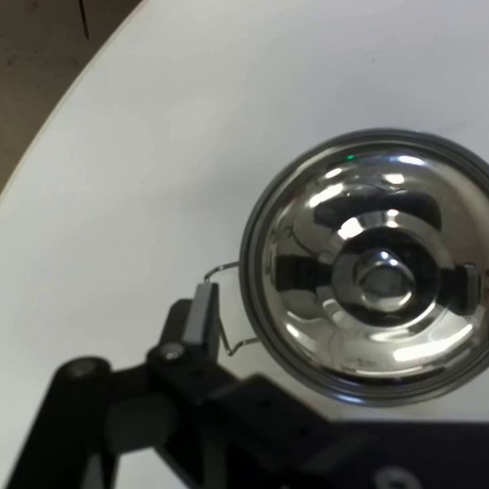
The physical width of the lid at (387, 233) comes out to 8.6 cm.
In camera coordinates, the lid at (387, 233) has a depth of 16.5 cm.
